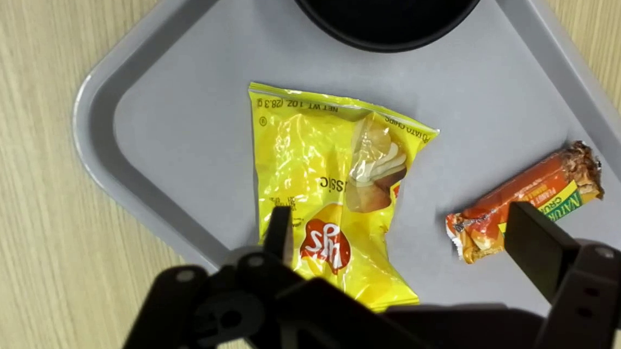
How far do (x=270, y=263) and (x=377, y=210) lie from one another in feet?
0.572

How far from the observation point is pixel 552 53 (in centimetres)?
28.0

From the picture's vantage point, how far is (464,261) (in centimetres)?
32.5

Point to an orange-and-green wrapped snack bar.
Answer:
(528, 201)

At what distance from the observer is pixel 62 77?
266 mm

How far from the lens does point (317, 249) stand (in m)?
0.268

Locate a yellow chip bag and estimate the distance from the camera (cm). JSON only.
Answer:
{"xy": [327, 185], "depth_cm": 26.0}

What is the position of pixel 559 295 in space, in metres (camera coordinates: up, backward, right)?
(-0.027, -0.086, 0.055)

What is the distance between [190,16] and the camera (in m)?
0.256

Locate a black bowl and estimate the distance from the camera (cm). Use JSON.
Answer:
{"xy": [389, 16], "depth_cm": 25.5}

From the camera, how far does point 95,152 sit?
0.264 m

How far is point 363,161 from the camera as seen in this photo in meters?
0.258

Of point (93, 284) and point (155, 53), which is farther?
point (93, 284)

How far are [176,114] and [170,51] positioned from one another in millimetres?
41

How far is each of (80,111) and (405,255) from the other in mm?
254

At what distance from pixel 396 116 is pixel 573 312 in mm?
196

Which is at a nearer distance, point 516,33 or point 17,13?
point 17,13

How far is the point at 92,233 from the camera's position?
294mm

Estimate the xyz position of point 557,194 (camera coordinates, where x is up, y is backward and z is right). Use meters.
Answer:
(-0.015, -0.291, 0.185)

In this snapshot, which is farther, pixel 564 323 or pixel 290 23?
pixel 290 23
